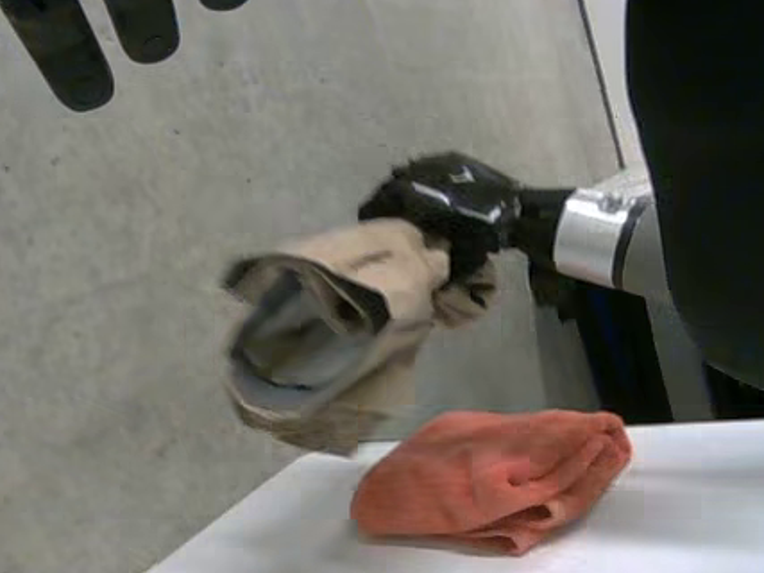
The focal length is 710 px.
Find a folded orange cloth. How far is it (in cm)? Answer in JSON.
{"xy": [492, 482], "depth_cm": 54.1}
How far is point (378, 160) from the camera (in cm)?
128.4
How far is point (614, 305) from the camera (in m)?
1.940
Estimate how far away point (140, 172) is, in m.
0.839
